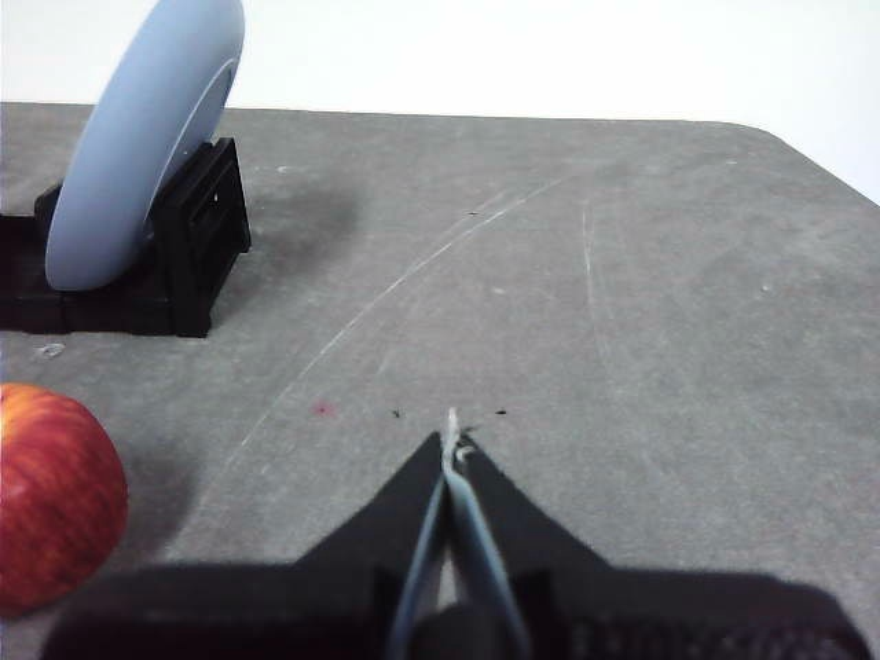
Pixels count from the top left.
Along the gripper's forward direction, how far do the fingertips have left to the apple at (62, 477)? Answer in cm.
4.9 centimetres.
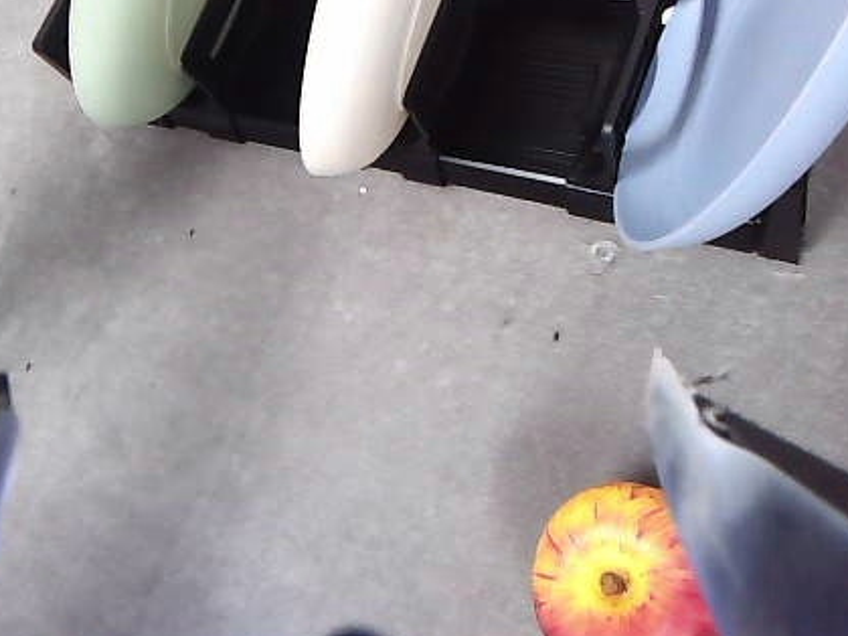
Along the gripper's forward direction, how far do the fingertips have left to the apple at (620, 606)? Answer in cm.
12.5 centimetres.
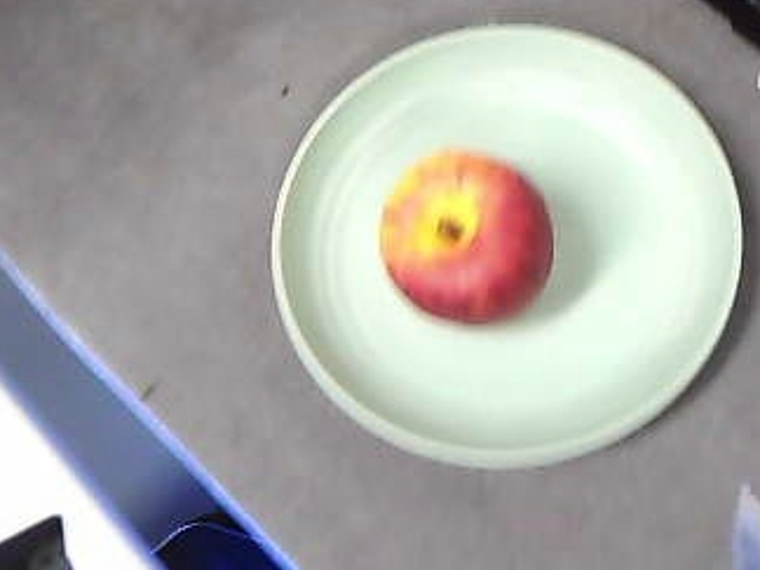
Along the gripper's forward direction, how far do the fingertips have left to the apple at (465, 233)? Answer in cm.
27.7 centimetres.
